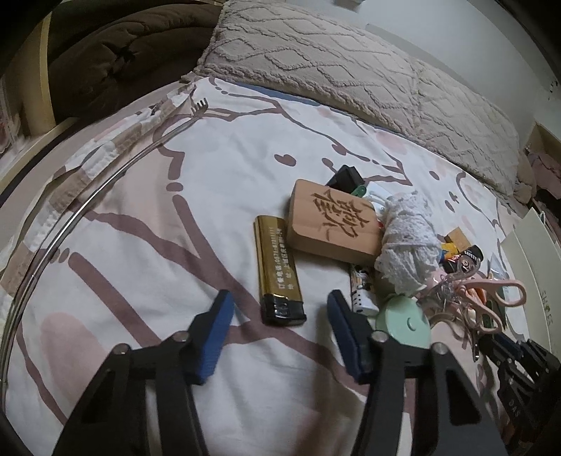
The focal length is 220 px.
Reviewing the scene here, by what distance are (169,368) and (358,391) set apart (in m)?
0.10

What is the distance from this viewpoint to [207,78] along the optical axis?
11.21 inches

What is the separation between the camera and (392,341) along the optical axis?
69 millimetres

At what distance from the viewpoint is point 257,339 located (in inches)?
4.02

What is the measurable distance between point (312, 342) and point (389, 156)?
32.5 centimetres

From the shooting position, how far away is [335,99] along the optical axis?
1.490 feet

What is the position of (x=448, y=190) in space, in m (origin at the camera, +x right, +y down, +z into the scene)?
(0.311, -0.091, 0.296)

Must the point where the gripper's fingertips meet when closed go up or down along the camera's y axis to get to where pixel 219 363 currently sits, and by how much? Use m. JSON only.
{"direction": "down", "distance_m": 0.024}

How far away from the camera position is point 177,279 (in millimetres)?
107

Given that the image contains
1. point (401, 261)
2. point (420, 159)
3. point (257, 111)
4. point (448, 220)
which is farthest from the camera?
point (420, 159)

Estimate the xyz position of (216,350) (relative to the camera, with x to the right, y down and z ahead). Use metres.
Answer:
(-0.027, 0.048, 0.082)

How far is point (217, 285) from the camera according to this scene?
11.3 centimetres

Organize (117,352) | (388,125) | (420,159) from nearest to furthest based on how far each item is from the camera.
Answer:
1. (117,352)
2. (420,159)
3. (388,125)

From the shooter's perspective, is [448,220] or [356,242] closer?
[356,242]

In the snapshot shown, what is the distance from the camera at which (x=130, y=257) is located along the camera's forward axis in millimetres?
104

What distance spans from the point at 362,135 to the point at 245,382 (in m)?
0.37

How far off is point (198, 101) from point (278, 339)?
1.029 feet

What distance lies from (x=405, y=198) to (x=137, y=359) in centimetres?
19.3

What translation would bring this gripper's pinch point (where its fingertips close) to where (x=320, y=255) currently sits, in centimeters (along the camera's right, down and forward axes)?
(2.9, -2.5, 1.6)

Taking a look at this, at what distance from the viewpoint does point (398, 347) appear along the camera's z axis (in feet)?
0.21

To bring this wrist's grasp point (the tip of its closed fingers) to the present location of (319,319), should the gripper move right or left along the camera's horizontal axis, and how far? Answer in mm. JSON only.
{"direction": "right", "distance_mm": 25}

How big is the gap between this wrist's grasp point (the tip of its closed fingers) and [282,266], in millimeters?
19

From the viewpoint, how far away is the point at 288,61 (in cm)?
40.3

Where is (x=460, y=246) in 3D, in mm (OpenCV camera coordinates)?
(228, 7, 198)

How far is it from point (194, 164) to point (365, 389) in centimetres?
21.5

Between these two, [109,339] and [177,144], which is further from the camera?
[177,144]
